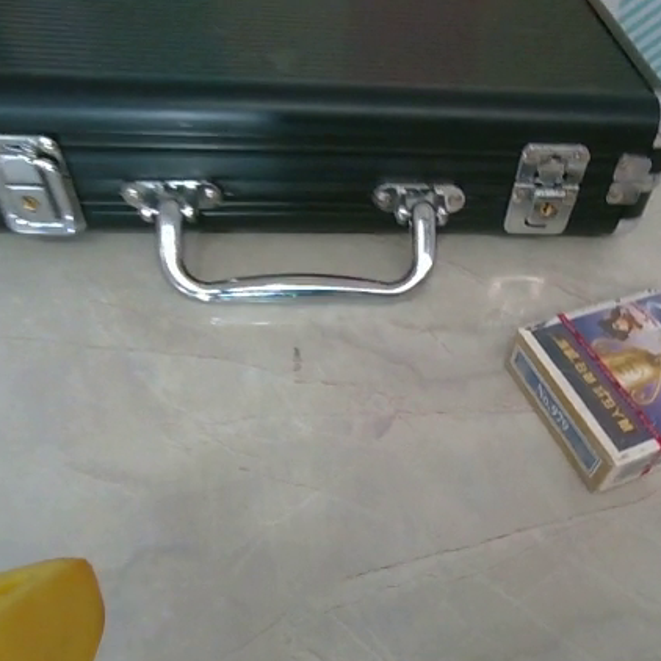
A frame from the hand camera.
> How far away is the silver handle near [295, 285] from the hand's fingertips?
0.156 meters.
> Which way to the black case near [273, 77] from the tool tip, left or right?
Left.
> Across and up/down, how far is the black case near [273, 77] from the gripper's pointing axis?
0.047 meters left, then 0.067 meters up.
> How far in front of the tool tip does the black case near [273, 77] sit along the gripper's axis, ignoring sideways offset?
0.174 meters.
